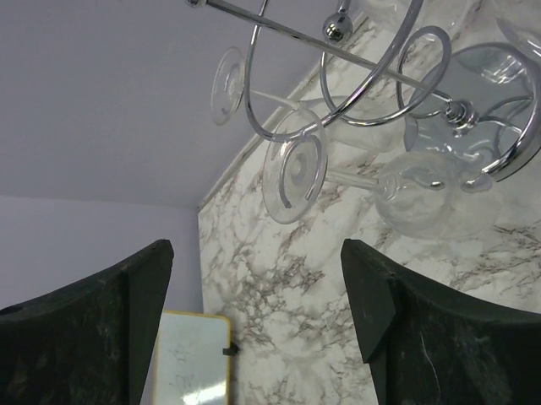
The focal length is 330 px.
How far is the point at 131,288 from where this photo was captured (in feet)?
0.336

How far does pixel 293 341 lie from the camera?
0.575 m

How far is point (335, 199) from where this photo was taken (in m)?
0.518

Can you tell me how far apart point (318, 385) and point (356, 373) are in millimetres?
90

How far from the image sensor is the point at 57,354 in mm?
66

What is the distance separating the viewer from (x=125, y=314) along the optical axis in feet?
0.321

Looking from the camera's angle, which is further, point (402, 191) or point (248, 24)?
point (248, 24)

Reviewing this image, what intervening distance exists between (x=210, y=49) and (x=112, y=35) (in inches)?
5.82

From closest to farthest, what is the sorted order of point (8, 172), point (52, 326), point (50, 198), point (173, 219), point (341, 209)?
point (52, 326) → point (341, 209) → point (8, 172) → point (50, 198) → point (173, 219)

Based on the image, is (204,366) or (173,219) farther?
(173,219)

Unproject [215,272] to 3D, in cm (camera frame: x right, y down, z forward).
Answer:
(-15.2, 18.7, 90.2)

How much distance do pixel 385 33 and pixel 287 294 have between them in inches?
17.55

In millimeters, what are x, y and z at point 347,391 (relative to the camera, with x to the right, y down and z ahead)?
(106, 261, 460)

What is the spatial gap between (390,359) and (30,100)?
0.716 m

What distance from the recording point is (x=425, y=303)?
76 mm

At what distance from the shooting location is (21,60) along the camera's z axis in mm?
510

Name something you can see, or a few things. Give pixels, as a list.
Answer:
- wine glass (292, 176)

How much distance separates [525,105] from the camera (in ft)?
0.947
